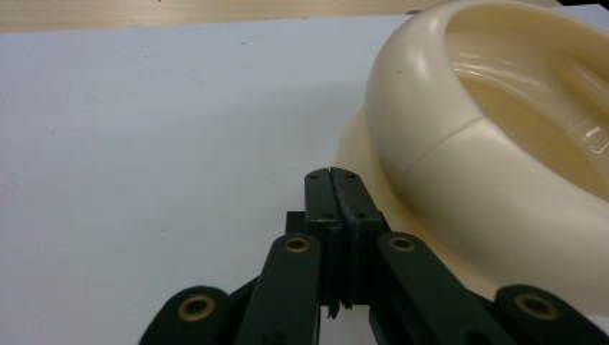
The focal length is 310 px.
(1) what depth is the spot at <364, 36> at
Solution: Along the camera's viewing axis, the spot at <364, 36> is 258 mm out.
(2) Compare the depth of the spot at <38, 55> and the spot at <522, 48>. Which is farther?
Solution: Comparing how far the spot at <38, 55> and the spot at <522, 48> are from the camera, the farther is the spot at <38, 55>.
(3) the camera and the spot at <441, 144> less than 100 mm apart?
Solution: Yes
